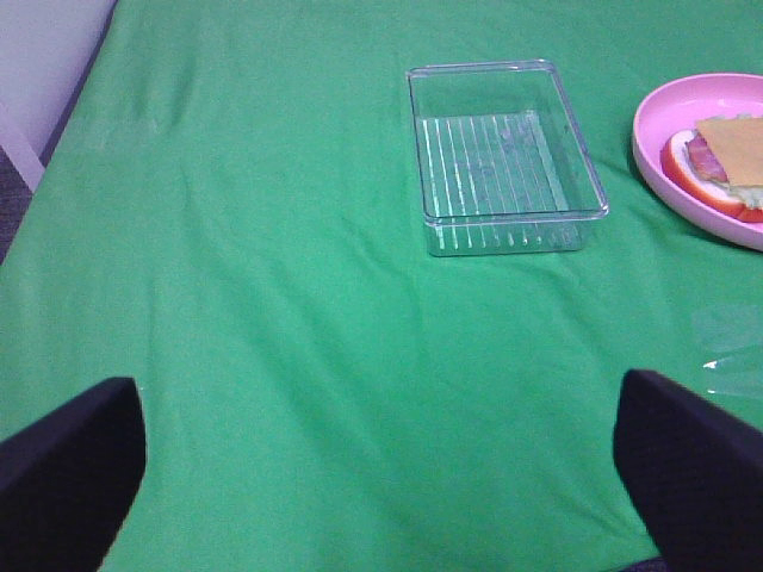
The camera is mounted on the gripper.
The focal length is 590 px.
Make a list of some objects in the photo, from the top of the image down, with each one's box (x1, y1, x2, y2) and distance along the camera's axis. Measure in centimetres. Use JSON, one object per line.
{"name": "clear plastic container", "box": [408, 60, 608, 256], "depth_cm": 52.1}
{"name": "pink plate", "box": [632, 73, 763, 250], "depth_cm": 54.6}
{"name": "sandwich", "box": [660, 116, 763, 223], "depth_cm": 47.1}

